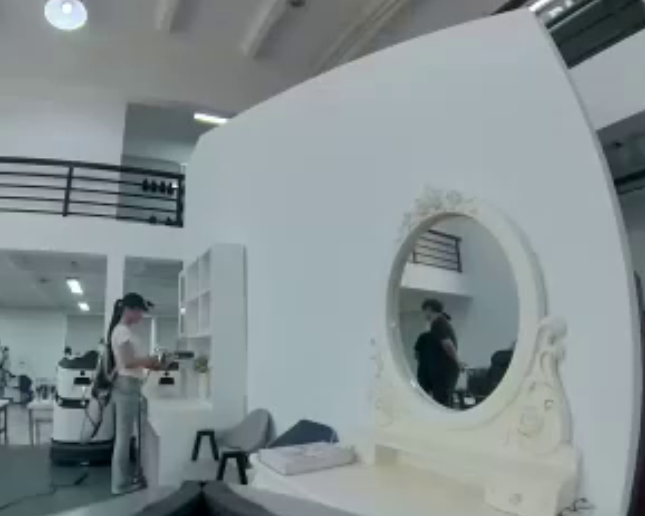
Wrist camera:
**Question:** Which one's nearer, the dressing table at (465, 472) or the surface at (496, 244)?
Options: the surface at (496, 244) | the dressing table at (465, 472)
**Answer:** the dressing table at (465, 472)

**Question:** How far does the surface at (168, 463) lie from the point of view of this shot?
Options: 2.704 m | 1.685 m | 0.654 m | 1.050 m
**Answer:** 1.685 m

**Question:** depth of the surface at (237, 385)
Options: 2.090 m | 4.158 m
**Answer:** 2.090 m

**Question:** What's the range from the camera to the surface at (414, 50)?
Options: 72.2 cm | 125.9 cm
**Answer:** 125.9 cm

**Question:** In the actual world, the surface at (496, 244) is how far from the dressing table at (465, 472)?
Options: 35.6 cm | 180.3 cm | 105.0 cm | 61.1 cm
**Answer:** 61.1 cm

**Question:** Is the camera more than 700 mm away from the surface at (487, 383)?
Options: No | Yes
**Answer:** Yes

